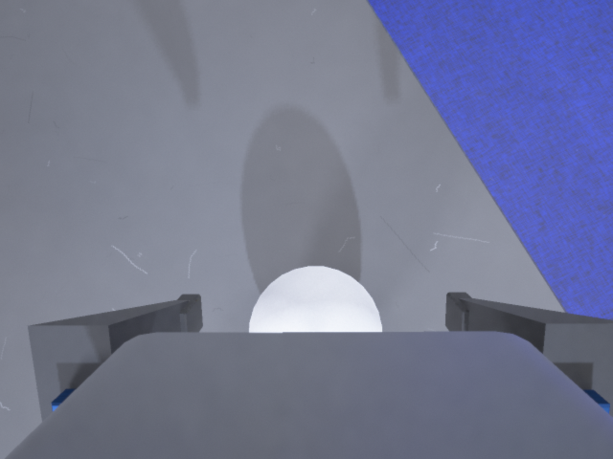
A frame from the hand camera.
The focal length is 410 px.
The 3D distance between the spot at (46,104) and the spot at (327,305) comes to 8.0 inches.
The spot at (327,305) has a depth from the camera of 6.0 inches.
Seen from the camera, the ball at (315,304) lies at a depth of 6.0 inches.
